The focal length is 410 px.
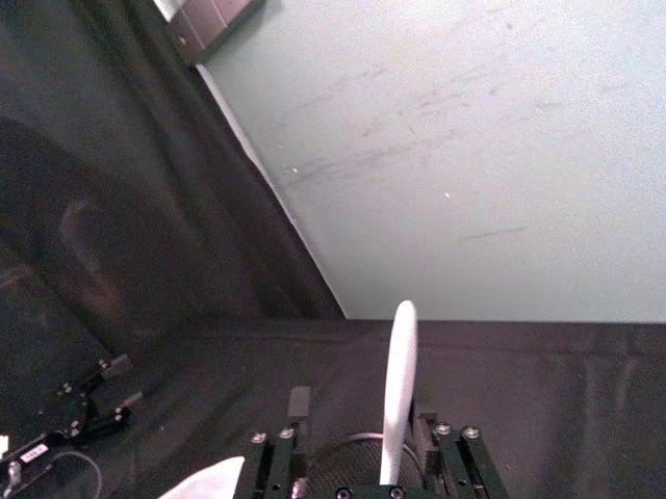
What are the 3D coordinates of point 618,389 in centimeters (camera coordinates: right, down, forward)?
(21.3, 10.4, 30.2)

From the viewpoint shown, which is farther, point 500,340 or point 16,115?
point 16,115

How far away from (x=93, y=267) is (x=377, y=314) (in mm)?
653

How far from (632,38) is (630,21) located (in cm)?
1.9

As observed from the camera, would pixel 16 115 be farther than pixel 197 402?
Yes

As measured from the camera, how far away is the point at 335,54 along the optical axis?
26.97 inches

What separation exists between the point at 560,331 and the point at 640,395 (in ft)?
0.30

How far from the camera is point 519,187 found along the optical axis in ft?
2.10

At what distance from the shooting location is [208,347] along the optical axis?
0.67 meters

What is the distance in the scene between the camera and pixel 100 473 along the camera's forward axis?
54.4 centimetres

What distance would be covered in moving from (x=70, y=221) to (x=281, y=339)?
49.0cm

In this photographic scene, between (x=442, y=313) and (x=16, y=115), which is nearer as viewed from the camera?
(x=16, y=115)

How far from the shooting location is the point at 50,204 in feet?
2.45

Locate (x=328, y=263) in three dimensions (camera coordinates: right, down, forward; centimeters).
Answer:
(-1.1, 3.4, 104.9)

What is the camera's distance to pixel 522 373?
0.36 metres

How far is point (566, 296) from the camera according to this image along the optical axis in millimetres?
710

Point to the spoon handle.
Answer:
[399,378]

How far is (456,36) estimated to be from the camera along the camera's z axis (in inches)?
22.24
